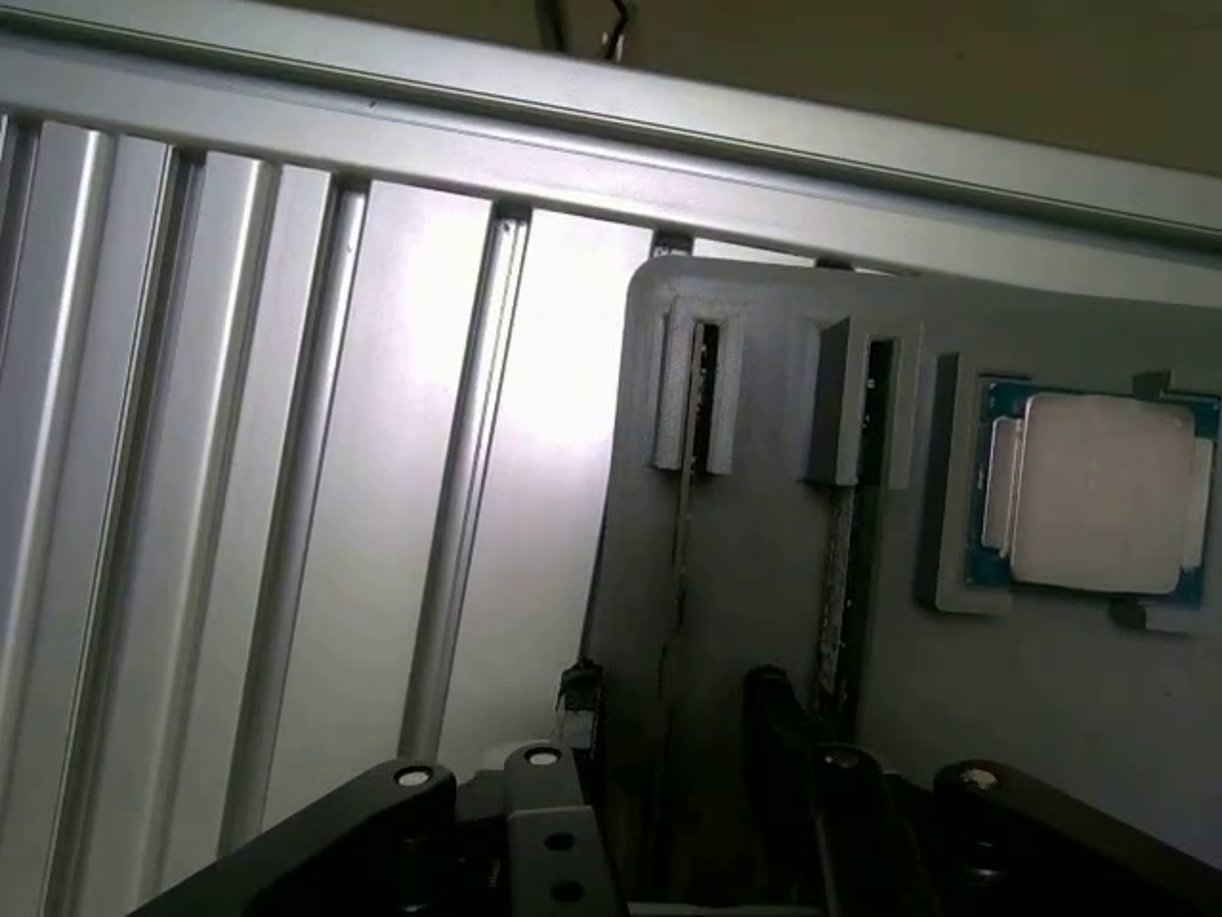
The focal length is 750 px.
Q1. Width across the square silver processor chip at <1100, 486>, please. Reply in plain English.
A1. The width across the square silver processor chip at <1100, 486> works out to 0.047 meters.

